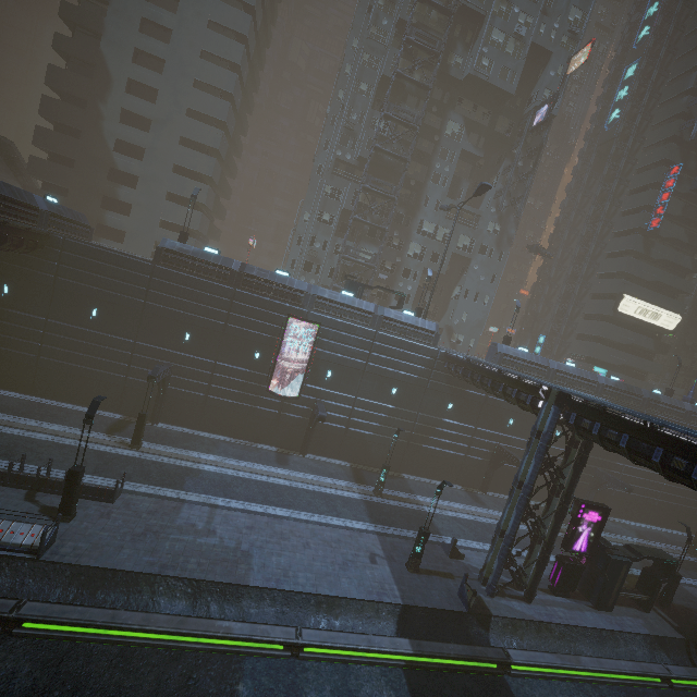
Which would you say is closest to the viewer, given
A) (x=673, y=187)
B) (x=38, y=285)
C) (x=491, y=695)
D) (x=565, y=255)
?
(x=491, y=695)

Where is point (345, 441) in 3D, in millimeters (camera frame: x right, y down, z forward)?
(-241, 8258, 30906)

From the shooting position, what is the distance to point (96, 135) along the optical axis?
118ft

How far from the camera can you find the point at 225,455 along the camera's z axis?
1015 inches

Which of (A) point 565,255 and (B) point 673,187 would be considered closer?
(B) point 673,187

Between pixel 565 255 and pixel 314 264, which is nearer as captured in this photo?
pixel 314 264

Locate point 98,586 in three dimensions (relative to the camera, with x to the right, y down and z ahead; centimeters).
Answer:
(-991, 943, 1381)

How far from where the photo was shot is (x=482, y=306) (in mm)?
46500

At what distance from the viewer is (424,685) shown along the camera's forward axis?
1438 cm

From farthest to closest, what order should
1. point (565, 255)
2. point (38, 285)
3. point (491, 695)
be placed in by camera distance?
point (565, 255), point (38, 285), point (491, 695)

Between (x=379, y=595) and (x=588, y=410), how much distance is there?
13333 mm

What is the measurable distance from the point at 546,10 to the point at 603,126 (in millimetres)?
20088

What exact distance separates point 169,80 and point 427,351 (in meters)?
38.6

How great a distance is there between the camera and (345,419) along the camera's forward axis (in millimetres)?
30375

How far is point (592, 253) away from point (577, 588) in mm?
47218

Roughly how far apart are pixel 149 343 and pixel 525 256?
70.9 meters

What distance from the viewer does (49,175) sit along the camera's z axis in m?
35.8

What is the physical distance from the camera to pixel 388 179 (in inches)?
1657

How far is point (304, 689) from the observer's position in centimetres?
1288

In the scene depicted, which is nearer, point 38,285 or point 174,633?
point 174,633

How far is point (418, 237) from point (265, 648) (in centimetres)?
4118

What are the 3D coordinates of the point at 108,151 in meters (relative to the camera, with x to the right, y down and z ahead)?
(-25.11, -20.55, 36.44)

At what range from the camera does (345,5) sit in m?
69.4
